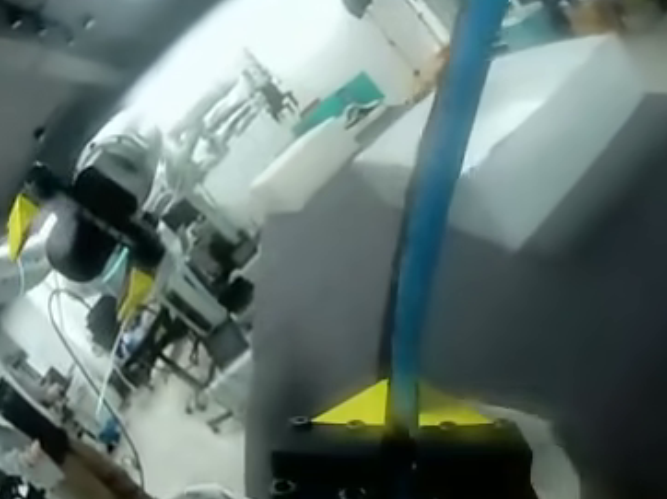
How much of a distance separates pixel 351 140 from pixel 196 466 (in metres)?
2.24

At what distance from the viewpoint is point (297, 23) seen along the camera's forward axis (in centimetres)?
400.7

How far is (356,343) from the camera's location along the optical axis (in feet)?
1.47

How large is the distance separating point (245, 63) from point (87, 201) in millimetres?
1466

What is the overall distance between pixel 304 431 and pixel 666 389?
214mm

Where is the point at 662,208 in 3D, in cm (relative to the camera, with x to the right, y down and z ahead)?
(27.1, -3.3, 23.8)

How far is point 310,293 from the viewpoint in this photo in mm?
660

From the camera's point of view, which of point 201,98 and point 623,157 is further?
point 201,98

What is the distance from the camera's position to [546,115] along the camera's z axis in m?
0.32

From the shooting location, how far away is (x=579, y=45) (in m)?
0.35

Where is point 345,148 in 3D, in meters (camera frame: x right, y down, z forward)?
(0.033, -0.329, 1.240)

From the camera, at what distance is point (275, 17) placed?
395.0 centimetres

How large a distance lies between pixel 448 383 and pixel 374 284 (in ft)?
0.75

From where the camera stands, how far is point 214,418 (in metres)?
2.32

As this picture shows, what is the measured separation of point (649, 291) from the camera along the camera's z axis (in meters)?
0.21

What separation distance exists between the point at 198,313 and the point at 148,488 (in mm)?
1715

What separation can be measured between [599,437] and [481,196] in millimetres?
232

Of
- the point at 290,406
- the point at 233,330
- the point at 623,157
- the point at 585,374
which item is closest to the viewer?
the point at 585,374

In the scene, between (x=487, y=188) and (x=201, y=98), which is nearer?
(x=487, y=188)

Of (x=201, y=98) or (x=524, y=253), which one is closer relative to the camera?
(x=524, y=253)

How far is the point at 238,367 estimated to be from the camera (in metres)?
1.95

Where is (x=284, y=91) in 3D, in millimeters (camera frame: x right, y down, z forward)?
(-236, -691, 1618)

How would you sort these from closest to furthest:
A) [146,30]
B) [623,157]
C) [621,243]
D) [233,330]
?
1. [621,243]
2. [623,157]
3. [233,330]
4. [146,30]
